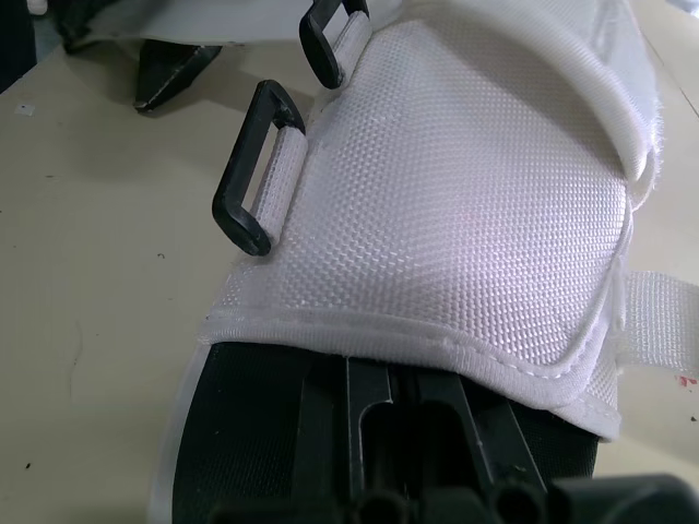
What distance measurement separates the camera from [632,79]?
0.09m

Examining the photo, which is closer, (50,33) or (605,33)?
(605,33)

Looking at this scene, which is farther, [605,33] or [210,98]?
[210,98]

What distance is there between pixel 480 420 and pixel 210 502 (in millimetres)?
43

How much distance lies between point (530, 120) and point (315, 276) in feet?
0.19

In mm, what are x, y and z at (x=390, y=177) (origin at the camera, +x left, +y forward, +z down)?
(-7, 78, -15)

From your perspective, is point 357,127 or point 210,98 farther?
point 210,98

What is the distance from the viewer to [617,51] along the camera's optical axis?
3.75 inches

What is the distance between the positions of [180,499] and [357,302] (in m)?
0.04

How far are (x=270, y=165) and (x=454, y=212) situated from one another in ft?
0.12

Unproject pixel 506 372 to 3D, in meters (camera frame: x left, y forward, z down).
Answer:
(-0.024, 0.066, 0.017)

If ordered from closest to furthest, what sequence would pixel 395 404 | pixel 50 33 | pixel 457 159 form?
pixel 395 404, pixel 457 159, pixel 50 33

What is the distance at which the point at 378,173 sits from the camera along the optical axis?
0.257 feet

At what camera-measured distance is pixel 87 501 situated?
0.241 feet

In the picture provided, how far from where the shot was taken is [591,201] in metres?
0.09

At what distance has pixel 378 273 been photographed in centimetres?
6.9

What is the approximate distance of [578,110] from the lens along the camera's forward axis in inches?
3.56

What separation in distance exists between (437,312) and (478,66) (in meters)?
0.06

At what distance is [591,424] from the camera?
81 millimetres

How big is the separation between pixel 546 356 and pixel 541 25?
0.07 m

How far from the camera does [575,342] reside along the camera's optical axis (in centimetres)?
7.7

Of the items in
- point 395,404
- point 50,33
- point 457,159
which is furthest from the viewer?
point 50,33

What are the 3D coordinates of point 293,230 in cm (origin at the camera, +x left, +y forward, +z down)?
(1.0, 7.6, -0.5)
